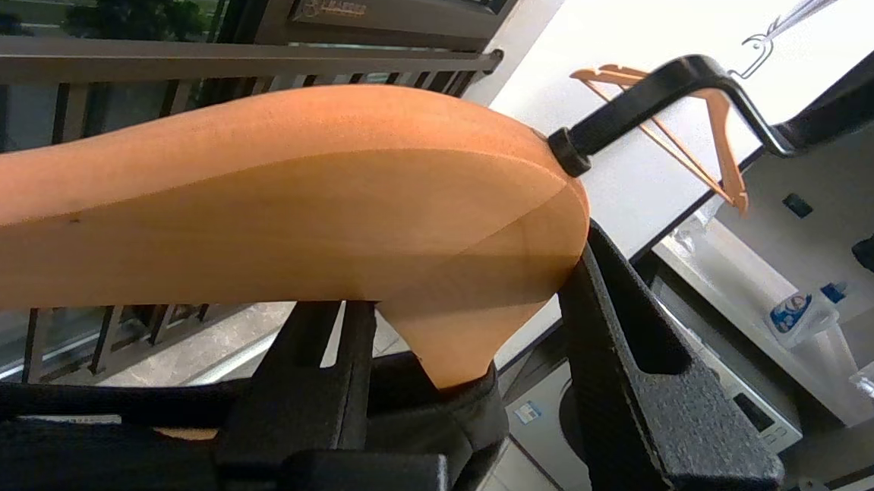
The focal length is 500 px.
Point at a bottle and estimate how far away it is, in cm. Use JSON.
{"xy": [806, 314], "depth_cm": 135.3}
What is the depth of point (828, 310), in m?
1.332
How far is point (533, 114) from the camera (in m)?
1.288
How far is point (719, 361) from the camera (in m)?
1.330
